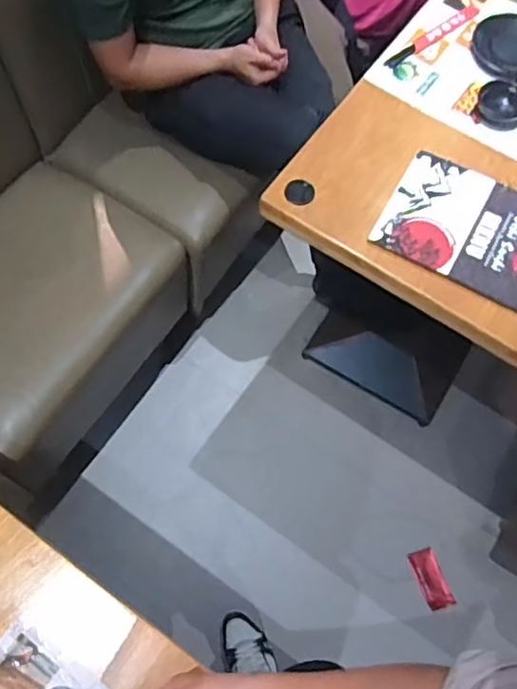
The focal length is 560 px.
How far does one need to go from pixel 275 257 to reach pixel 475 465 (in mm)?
778

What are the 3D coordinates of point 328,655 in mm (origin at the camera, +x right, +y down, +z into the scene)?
(159, 723, 1216)

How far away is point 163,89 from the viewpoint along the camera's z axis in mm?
1194

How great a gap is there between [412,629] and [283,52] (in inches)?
48.61

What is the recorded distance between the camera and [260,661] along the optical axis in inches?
45.30

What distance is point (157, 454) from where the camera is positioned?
55.07 inches

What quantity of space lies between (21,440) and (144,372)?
44.8cm

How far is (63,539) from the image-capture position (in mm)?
1222

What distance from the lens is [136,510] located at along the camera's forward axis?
4.369ft

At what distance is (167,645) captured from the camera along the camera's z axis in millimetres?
618

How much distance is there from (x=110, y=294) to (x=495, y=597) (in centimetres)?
113.4

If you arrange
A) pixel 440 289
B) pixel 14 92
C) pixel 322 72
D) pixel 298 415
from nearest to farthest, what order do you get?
pixel 440 289 → pixel 14 92 → pixel 322 72 → pixel 298 415

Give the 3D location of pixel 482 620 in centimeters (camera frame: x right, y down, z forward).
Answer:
(51.7, 65.4, 128.7)

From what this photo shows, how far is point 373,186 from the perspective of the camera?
959 mm

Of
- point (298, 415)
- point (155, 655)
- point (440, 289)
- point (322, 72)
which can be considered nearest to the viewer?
point (155, 655)

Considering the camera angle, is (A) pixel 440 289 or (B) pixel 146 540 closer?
(A) pixel 440 289

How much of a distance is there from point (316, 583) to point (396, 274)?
2.657 feet

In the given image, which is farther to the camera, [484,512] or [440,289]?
[484,512]

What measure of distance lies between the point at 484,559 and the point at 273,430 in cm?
59.9

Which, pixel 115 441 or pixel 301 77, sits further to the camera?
pixel 115 441

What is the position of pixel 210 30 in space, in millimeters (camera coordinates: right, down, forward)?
(-107, -602, 1208)

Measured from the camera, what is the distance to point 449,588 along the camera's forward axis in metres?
1.324

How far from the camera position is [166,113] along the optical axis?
1225 mm
